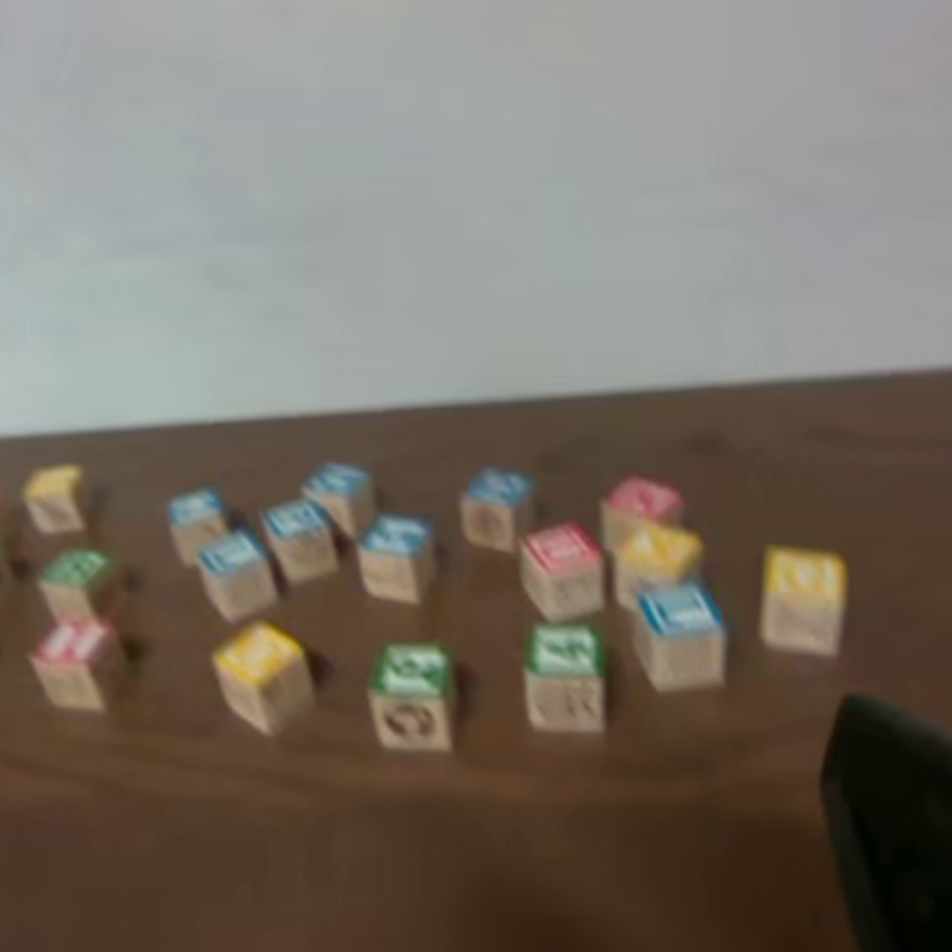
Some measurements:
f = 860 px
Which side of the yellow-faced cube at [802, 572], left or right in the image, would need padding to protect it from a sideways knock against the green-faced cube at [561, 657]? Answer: Left
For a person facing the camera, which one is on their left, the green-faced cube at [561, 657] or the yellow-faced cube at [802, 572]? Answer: The yellow-faced cube
